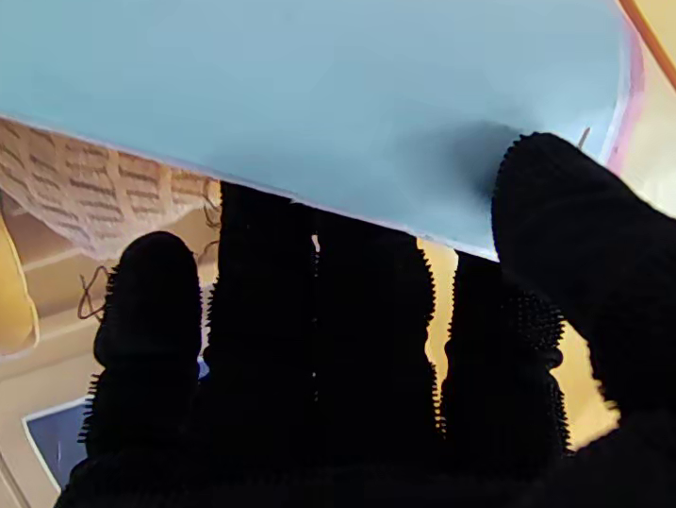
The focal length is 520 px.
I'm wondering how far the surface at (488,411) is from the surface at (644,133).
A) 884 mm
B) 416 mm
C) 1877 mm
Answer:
B
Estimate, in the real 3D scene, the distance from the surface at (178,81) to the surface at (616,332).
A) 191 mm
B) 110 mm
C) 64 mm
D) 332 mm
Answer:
B
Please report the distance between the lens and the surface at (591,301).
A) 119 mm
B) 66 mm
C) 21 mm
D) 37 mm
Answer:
B
